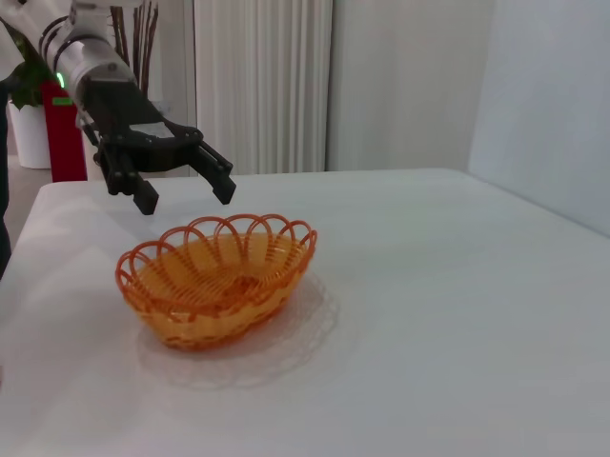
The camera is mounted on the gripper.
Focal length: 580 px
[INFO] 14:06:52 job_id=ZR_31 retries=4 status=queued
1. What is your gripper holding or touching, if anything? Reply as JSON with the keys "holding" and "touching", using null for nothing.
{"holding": null, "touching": null}
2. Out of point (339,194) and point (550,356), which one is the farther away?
point (339,194)
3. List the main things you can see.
Orange basket, dark gripper, white table, pale vertical folds behind, red object
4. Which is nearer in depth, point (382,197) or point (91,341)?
point (91,341)
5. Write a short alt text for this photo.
Robot gripper near an orange basket on a white table
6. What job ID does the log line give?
ZR_31
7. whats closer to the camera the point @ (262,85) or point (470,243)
point (470,243)
